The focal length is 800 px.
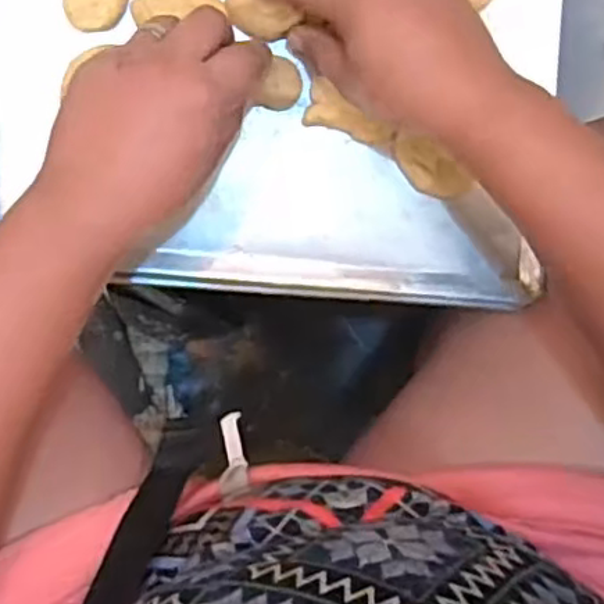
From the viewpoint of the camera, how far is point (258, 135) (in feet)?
1.48

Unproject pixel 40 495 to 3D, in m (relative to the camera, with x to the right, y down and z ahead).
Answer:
(-0.126, 0.089, 0.404)

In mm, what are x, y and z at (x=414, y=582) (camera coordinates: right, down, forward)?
(42, 103, 333)

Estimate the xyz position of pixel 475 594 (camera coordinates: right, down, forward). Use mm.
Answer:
(65, 107, 335)

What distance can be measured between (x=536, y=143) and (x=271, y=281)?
173 millimetres

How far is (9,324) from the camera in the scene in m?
0.34

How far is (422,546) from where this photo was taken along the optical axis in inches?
13.99

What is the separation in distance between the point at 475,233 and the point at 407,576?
0.674 ft

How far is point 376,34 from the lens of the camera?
1.189ft

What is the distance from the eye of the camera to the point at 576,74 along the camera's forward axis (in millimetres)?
797

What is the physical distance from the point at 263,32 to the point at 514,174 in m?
0.16

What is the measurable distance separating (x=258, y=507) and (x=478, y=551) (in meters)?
0.10

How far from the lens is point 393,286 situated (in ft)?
1.54

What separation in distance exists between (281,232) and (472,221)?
111 millimetres

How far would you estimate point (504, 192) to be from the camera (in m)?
0.37

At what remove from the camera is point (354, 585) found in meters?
0.33

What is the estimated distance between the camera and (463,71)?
36.2cm
